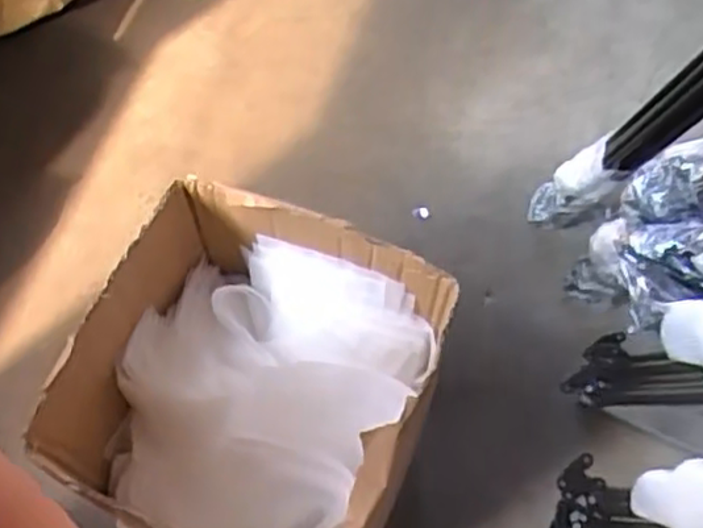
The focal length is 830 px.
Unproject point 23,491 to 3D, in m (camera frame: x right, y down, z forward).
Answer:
(-0.128, 0.089, 0.320)

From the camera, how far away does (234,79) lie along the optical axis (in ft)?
4.874

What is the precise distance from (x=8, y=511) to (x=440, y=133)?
48.88 inches

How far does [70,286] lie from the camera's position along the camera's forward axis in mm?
1425

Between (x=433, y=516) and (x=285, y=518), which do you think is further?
(x=433, y=516)

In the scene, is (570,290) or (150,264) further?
(570,290)

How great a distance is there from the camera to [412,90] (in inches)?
58.49

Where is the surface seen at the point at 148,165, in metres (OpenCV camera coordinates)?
(-0.347, -0.168, 1.378)

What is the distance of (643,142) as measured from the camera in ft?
3.162

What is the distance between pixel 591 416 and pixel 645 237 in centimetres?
67.9

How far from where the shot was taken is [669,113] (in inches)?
35.58

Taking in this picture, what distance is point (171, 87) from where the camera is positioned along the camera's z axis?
146.5 centimetres

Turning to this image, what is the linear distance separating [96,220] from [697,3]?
1107mm

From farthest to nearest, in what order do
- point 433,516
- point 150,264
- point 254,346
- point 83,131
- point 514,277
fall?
point 83,131, point 514,277, point 433,516, point 254,346, point 150,264

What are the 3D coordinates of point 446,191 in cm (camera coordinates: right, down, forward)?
(15.8, -12.4, 142.1)

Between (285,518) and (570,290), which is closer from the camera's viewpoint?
(285,518)

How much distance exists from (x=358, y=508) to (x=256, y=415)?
20.7cm

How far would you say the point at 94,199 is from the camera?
4.545 ft

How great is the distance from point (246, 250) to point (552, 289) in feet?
1.986

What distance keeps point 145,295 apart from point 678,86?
1.922 feet

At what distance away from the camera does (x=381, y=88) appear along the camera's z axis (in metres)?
1.470

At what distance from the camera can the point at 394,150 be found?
1.430m

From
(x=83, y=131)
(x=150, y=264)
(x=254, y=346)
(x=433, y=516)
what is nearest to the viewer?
(x=150, y=264)
